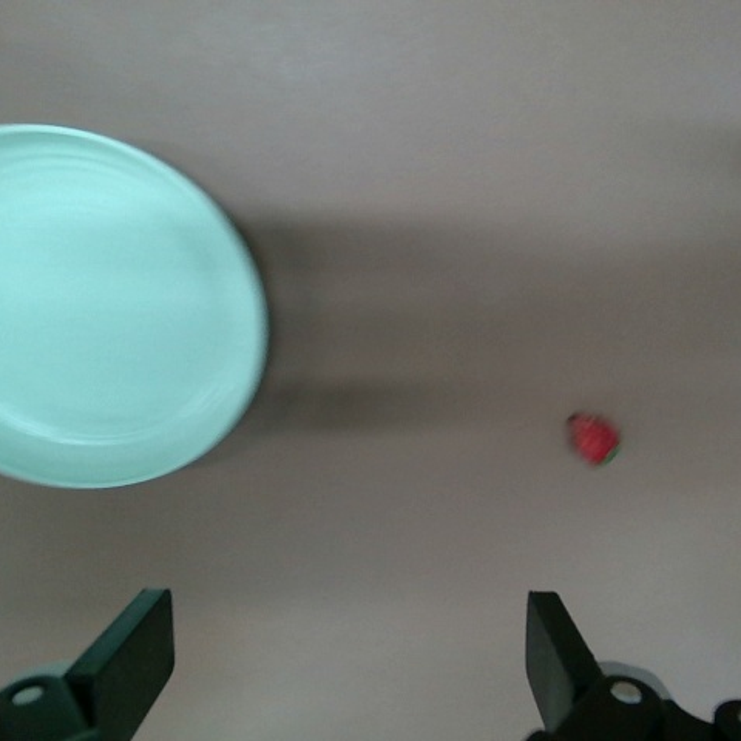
Euclidean distance to the pale mint-green plate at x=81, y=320 from fingertips: 253 mm
